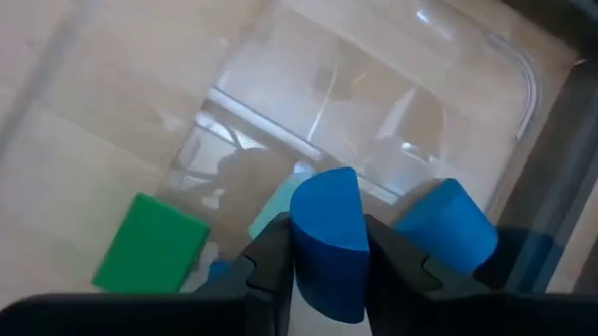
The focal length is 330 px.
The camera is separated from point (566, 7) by 15.5 cm.
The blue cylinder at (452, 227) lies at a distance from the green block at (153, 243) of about 12.1 cm.
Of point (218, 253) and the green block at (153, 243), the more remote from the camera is point (218, 253).
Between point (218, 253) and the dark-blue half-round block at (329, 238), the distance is 8.4 cm.
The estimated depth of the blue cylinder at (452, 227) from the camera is 13.8 cm.
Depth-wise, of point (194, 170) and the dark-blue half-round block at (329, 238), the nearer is the dark-blue half-round block at (329, 238).
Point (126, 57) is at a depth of 14.5 cm.
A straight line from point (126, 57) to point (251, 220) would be 9.2 cm long.
